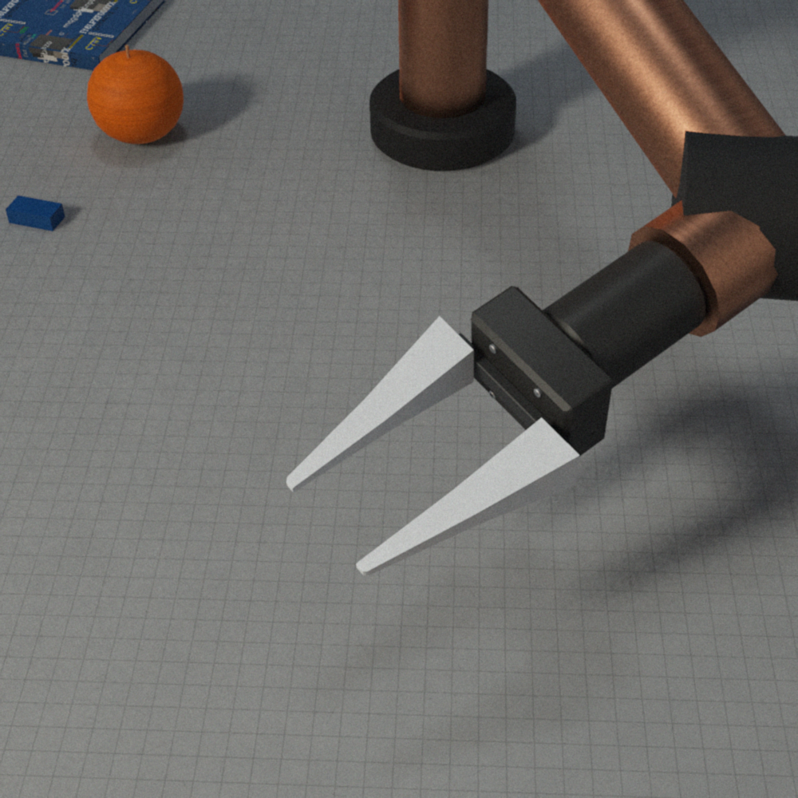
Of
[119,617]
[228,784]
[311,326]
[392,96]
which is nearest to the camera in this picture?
[228,784]

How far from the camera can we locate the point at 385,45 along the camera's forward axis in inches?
47.07

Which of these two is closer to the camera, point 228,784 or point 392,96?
point 228,784

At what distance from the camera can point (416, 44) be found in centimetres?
100.7

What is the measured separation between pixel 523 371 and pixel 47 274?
17.42 inches

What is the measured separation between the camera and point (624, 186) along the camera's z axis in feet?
3.39

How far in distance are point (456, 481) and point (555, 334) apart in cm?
17.0

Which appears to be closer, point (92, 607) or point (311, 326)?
point (92, 607)

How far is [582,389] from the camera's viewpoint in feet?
2.14

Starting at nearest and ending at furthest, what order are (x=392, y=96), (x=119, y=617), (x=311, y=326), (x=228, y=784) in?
(x=228, y=784) → (x=119, y=617) → (x=311, y=326) → (x=392, y=96)

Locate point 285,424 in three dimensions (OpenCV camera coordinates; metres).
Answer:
(-0.072, 0.016, 0.851)

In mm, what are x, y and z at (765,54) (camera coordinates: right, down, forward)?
(320, -300, 1174)

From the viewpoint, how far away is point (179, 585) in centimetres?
75.8

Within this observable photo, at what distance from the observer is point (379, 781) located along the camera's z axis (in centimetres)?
66.7

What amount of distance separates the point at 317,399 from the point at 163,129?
1.048 ft

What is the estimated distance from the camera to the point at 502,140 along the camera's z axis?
1.05m

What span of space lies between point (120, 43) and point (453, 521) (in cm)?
72.4

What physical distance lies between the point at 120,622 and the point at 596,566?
268 mm

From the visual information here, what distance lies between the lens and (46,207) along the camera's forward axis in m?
1.00

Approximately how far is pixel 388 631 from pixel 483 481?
0.422 feet

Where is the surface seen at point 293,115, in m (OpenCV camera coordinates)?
(-0.088, -0.235, 1.115)

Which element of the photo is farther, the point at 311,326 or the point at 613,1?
the point at 311,326

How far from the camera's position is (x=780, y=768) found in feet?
2.19
